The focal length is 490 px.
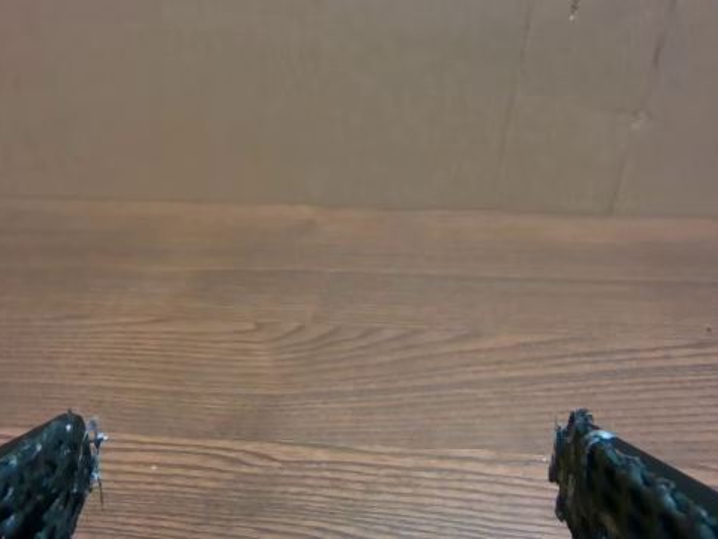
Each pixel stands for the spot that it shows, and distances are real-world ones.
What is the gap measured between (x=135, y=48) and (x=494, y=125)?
0.420m

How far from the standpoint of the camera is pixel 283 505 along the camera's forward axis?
262mm

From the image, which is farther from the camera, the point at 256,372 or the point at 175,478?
the point at 256,372

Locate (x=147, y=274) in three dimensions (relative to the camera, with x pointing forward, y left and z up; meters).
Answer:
(0.462, 0.207, -0.005)

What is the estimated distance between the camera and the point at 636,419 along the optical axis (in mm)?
329

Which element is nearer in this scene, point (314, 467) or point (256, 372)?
point (314, 467)

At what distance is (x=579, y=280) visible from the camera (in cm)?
48.1

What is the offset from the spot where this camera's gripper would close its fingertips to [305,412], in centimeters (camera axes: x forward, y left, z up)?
(22.6, 2.9, -6.1)

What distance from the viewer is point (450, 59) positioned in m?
0.539

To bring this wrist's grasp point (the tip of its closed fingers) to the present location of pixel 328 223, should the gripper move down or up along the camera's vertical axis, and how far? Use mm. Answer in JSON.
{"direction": "up", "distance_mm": 88}

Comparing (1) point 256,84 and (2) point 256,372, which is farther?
(1) point 256,84

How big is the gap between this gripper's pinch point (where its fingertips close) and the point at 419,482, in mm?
208

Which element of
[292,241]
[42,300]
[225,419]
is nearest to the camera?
[225,419]

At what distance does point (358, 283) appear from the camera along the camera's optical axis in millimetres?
462

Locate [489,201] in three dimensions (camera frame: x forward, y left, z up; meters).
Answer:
(0.620, -0.163, 0.085)

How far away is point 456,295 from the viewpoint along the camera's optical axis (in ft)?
1.475

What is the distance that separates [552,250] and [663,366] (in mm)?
183

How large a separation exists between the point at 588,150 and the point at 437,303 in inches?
11.92

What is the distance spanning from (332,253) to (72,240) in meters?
0.291

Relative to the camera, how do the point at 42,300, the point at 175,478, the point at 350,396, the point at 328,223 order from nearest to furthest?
the point at 175,478
the point at 350,396
the point at 42,300
the point at 328,223

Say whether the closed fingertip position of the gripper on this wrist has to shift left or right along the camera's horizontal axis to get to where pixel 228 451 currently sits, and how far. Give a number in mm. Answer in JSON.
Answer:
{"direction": "left", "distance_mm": 73}

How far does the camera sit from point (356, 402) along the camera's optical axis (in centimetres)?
33.1

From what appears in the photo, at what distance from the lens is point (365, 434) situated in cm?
30.7

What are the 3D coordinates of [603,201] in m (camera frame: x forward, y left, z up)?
(0.618, -0.302, 0.084)

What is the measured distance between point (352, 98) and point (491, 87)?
15.7 centimetres

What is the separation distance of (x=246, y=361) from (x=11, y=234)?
1.220 ft

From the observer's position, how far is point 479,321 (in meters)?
0.416
